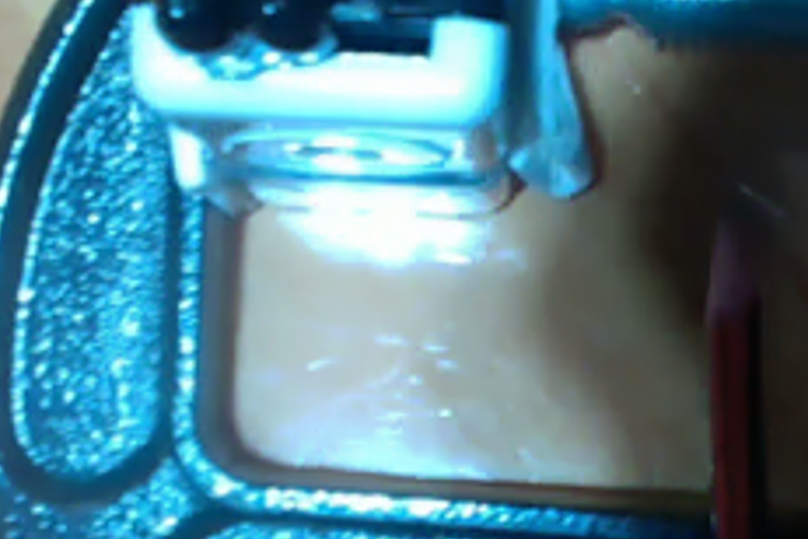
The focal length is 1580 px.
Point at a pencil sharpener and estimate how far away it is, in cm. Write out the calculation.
Pixel: (323, 26)
Opposite edges: (127, 22), (505, 22)
Size in pixels = 505 − 127 = 378 px
True size ≈ 4.4 cm
Distance = focal length × true size / size in pixels = 1580 × 4.4 / 378 = 18.4 cm
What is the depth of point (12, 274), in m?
0.254
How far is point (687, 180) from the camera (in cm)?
26.7
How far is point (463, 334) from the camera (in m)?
0.269
